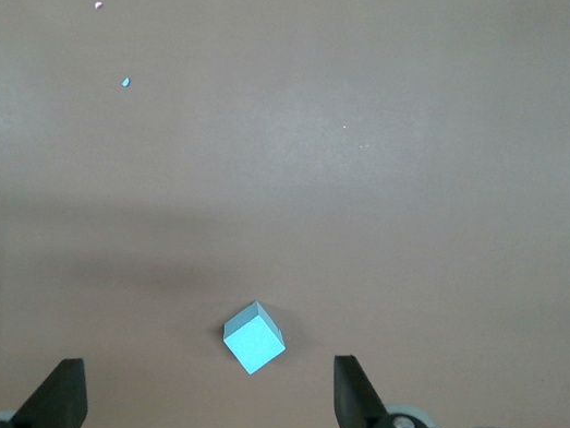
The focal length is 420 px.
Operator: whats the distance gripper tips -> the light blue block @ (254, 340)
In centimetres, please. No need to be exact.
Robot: It's 40 centimetres.
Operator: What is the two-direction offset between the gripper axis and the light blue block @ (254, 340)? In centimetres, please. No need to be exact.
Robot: The gripper should go 3 centimetres right and 15 centimetres down.
